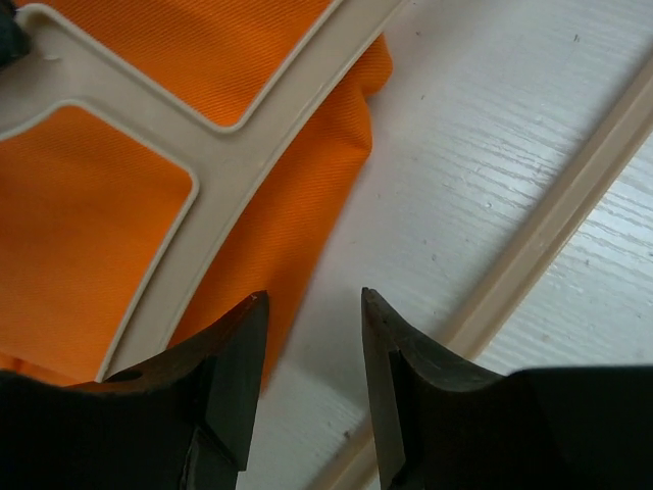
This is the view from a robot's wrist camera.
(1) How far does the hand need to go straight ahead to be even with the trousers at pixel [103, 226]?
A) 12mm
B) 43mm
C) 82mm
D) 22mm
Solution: B) 43mm
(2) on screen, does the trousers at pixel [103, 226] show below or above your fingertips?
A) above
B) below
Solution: A) above
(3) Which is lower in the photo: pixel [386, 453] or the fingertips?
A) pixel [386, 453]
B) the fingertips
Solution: A) pixel [386, 453]
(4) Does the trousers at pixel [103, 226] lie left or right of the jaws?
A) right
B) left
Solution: B) left
